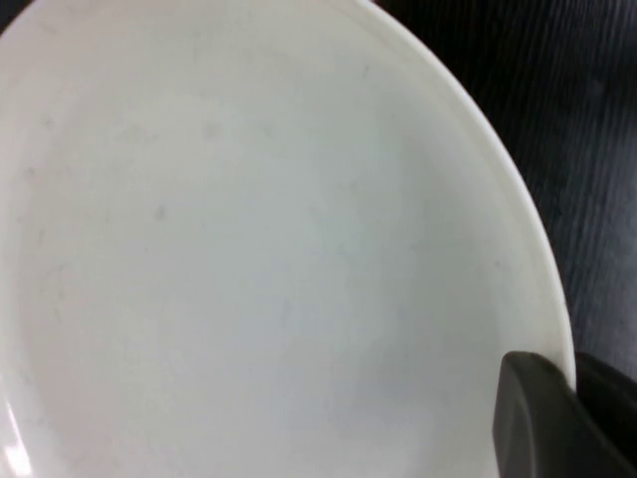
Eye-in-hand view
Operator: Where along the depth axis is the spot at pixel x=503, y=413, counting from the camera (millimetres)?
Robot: That's 110 millimetres.
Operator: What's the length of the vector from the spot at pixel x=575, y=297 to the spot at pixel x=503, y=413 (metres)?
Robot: Around 0.238 metres, point to point.
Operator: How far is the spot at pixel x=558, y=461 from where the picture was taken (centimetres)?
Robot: The camera is 7.5 centimetres from the spot at pixel x=558, y=461.
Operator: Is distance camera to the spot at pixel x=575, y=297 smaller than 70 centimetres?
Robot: Yes
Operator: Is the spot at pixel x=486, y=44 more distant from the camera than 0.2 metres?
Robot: Yes
